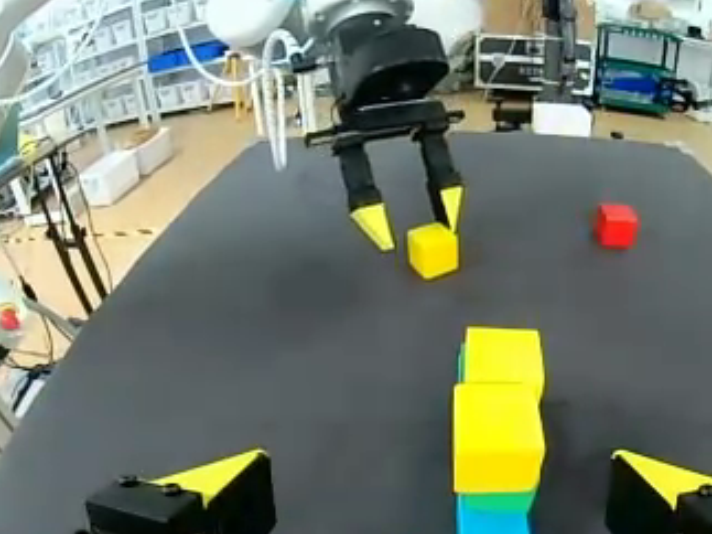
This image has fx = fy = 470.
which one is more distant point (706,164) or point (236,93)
Point (236,93) lies farther out.
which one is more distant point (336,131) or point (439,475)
Point (336,131) lies farther out.
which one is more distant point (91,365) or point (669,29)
Point (669,29) lies farther out.
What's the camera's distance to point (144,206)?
Roughly 265 cm from the viewpoint.
